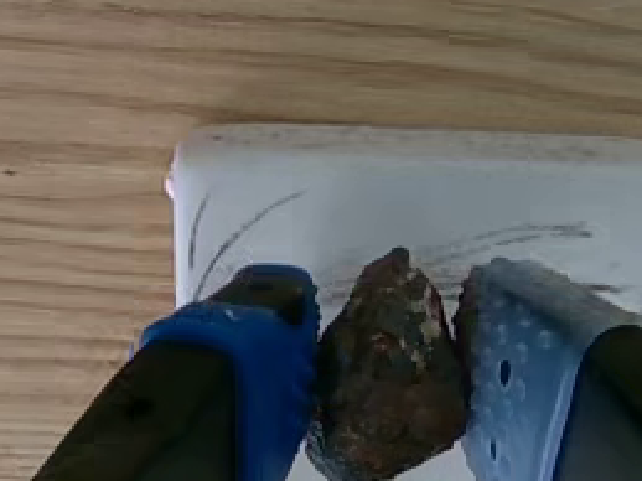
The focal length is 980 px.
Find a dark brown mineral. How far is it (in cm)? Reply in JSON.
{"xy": [387, 370], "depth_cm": 12.9}
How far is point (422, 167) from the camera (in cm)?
12.0
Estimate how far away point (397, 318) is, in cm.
13.0
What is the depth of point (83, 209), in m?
0.136
